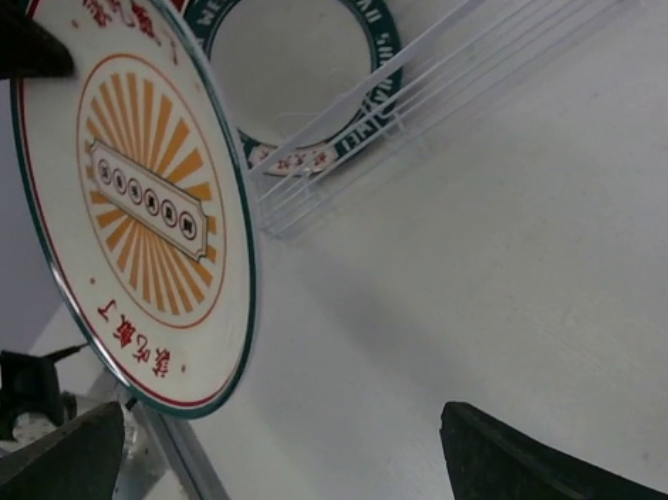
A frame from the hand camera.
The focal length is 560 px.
> The round dark-rimmed plate at pixel x=132, y=166 sideways from the fingers: how far?
a: right by 6.8 centimetres b: left by 6.8 centimetres
b: left by 6.8 centimetres
> Along the approach axis only, how far from the fingertips to the round dark-rimmed plate at pixel x=132, y=166?
a: 7.1 centimetres b: 14.4 centimetres c: 10.1 centimetres
b: 14.4 centimetres
